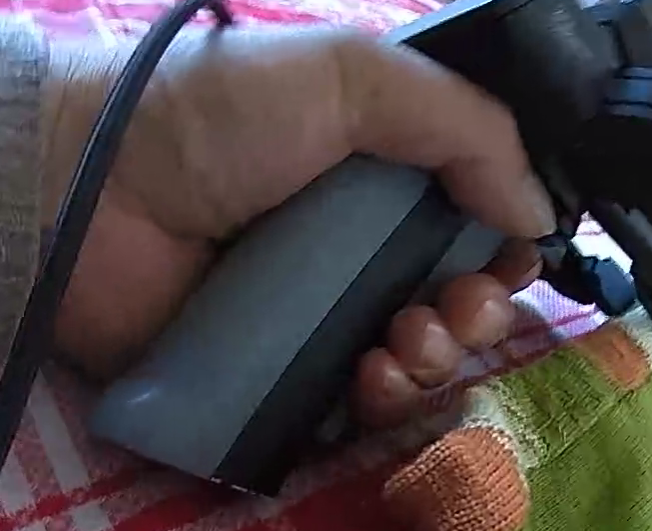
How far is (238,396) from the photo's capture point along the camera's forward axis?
0.121 meters

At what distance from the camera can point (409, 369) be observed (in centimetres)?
14.4

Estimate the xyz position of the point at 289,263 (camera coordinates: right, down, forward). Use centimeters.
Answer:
(-0.8, -0.1, 13.2)

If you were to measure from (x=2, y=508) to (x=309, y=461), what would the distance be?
2.84 inches

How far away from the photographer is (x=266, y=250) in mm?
132

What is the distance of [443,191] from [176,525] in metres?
0.099

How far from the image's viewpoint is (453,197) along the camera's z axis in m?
0.152

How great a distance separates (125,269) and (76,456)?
0.127ft

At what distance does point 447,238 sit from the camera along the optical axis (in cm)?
15.3

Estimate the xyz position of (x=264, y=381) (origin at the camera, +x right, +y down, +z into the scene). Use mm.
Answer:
(-13, 23, 124)

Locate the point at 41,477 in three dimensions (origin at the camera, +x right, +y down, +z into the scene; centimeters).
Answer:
(-5.9, 3.7, 10.8)

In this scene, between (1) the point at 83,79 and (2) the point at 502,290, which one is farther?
(2) the point at 502,290

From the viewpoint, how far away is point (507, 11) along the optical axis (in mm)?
125

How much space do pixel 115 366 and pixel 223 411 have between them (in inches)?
1.09

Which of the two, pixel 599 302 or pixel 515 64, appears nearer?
pixel 515 64

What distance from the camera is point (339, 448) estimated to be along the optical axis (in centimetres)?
14.6

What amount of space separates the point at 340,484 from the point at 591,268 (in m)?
0.150

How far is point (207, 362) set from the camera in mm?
121

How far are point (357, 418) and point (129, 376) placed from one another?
58mm

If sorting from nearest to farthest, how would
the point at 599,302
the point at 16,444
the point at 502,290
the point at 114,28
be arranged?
1. the point at 16,444
2. the point at 502,290
3. the point at 599,302
4. the point at 114,28

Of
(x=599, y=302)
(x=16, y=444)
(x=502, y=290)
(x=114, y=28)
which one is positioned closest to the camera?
(x=16, y=444)

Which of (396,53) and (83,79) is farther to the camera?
(396,53)

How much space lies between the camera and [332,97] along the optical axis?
13.0 centimetres
